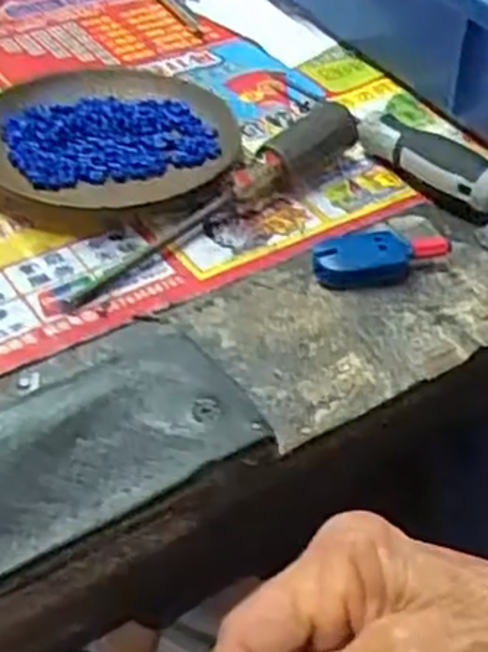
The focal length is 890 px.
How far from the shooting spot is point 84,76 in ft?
1.494

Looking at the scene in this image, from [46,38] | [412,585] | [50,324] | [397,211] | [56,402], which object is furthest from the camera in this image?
[46,38]

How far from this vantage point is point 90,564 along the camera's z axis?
26.4 cm

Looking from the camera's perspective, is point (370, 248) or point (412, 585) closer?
point (412, 585)

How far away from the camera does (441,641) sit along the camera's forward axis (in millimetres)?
218

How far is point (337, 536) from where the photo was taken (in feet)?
0.803

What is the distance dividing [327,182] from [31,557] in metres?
0.231

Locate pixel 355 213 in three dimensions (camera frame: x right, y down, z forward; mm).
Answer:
(50, -50, 398)

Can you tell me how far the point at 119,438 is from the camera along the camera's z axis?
0.281 metres

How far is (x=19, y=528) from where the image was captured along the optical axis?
0.254 metres

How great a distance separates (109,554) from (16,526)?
0.029 m

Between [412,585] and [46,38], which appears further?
[46,38]

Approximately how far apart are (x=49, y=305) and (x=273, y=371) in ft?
0.298

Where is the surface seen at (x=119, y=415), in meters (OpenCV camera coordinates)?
(-0.040, 0.029, 0.288)

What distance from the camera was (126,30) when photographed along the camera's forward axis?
0.532m

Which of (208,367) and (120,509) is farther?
(208,367)

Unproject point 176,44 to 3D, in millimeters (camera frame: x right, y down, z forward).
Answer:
(-38, -159, 515)

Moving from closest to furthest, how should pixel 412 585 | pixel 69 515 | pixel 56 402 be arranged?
pixel 412 585, pixel 69 515, pixel 56 402

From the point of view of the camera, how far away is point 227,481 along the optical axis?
11.08 inches

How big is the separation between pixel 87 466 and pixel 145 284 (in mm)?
101

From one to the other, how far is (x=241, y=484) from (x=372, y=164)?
19.8cm

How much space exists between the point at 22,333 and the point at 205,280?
0.243 ft

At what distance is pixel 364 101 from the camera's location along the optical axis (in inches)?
18.80
